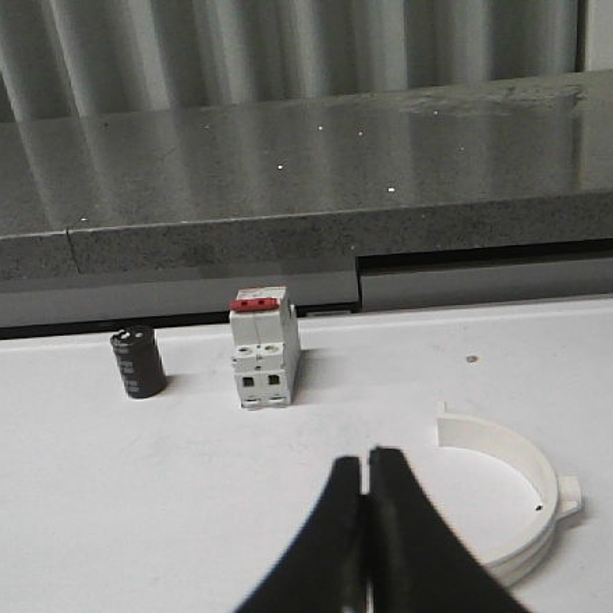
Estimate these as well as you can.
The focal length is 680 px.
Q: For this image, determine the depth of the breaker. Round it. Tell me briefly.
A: 46 centimeters from the camera.
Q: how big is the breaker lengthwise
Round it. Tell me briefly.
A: I'd say 8 centimeters.
